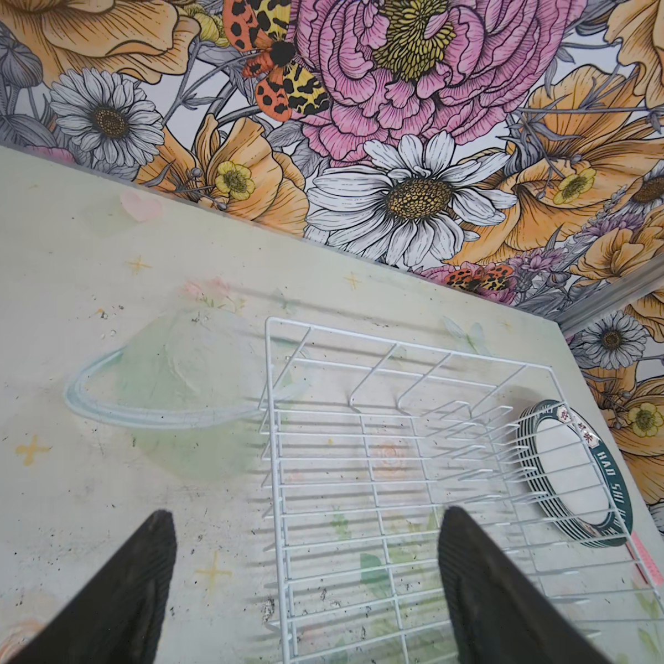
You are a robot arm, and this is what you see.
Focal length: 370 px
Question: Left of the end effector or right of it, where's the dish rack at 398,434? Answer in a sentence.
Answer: Compared with the jaws, the dish rack at 398,434 is off to the right.

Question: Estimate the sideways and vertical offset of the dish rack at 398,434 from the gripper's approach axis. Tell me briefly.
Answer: It's 124 millimeters to the right and 267 millimeters down.

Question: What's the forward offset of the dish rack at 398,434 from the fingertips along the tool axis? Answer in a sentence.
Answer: Depth-wise, along the approach, the dish rack at 398,434 lies in front of the fingers by 322 millimeters.

